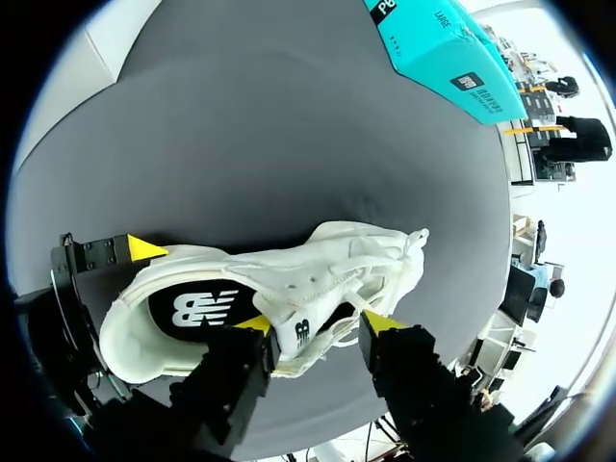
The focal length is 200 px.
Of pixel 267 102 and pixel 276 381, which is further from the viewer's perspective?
pixel 276 381

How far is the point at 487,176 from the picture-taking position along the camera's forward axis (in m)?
0.382

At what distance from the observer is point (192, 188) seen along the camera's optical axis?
0.497 feet

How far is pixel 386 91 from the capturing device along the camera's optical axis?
0.225m

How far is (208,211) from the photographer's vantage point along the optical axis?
0.160m

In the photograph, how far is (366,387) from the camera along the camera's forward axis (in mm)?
270

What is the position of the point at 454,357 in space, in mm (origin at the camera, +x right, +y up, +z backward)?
(384, -351, -417)

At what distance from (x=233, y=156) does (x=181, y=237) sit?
8.8 centimetres

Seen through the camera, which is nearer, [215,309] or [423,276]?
[215,309]

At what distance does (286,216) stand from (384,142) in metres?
0.156

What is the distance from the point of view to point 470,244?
35.0 cm

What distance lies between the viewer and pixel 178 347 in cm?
10.9

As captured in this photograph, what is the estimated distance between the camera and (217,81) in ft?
0.462

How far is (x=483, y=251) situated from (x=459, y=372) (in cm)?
317.8

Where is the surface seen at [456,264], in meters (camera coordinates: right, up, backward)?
(0.260, -0.053, -0.328)

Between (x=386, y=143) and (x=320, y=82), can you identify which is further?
(x=386, y=143)

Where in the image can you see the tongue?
(295, 332)

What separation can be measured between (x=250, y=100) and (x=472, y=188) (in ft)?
1.419
